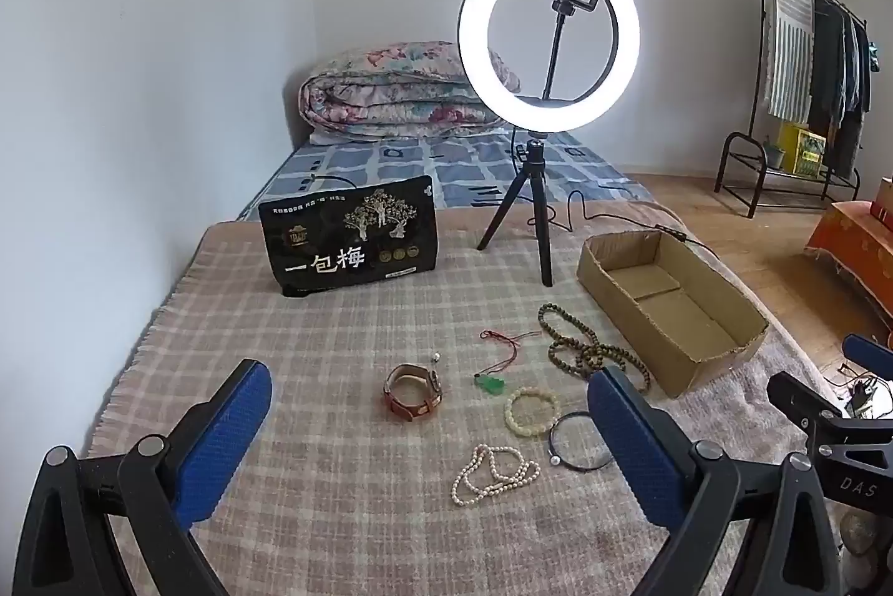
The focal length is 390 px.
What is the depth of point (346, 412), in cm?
35.9
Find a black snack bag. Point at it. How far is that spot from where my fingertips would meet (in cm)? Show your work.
Where the fingertips would meet: at (424, 356), depth ≈ 13.1 cm
Black snack bag: at (353, 237), depth ≈ 51.6 cm
Forward = object depth - fingertip depth = 51.6 - 13.1 = 38.5 cm
Right of the fingertips ≈ -9.7 cm
Down from the fingertips ≈ -6.0 cm
Straight-line distance = √(forward² + right² + down²) = √(38.5² + (-9.7)² + (-6.0)²) = 40.2 cm
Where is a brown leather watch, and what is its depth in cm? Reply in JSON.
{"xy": [414, 393], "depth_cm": 38.1}
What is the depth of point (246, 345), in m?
0.44
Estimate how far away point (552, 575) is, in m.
0.21
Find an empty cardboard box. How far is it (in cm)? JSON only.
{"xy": [671, 309], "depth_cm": 45.6}
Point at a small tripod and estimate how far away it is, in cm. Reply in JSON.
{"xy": [540, 225], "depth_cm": 53.3}
